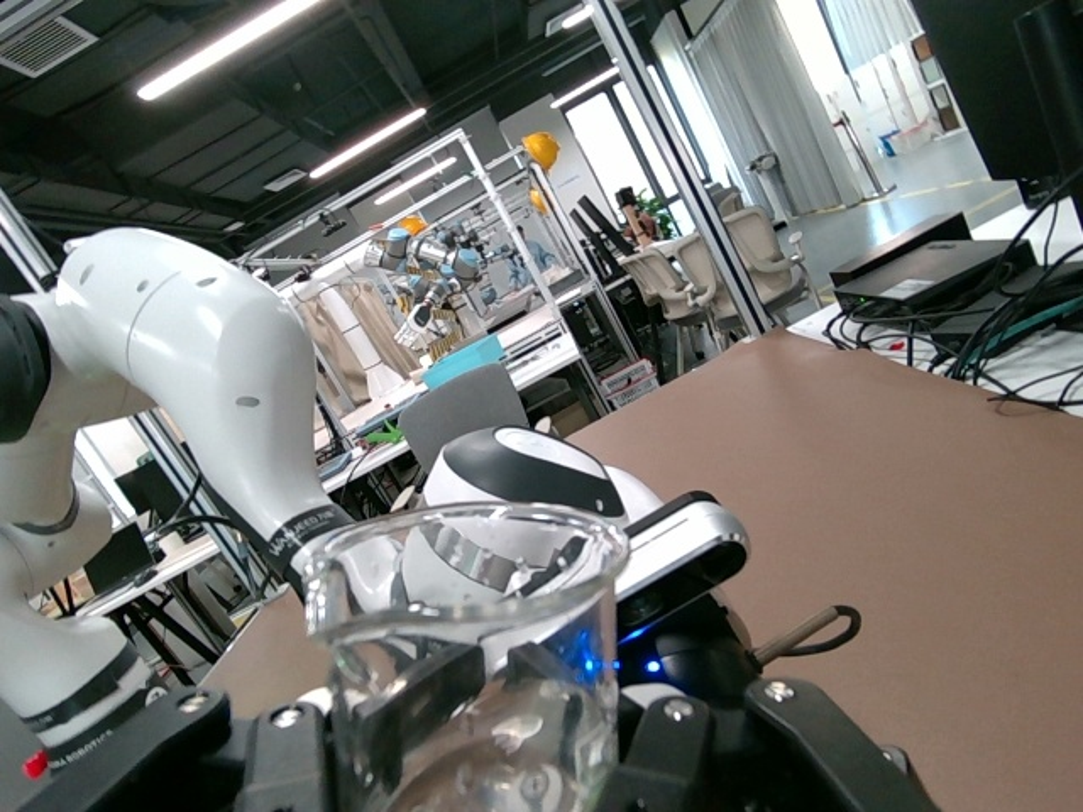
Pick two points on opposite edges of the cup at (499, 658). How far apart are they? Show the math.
True size ≈ 4.6 cm
Edge pixels: (334, 658), (615, 658)
Size in the image = 615 - 334 = 281 px
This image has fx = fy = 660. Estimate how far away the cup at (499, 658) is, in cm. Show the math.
Distance = focal length · true size / size in the image = 660 · 4.6 / 281 = 10.8 cm
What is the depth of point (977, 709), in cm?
37.6
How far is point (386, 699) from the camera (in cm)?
9.9
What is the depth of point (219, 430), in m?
0.419
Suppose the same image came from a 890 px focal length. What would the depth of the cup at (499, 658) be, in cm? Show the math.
Distance = focal length · true size / size in the image = 890 · 4.6 / 281 = 14.6 cm
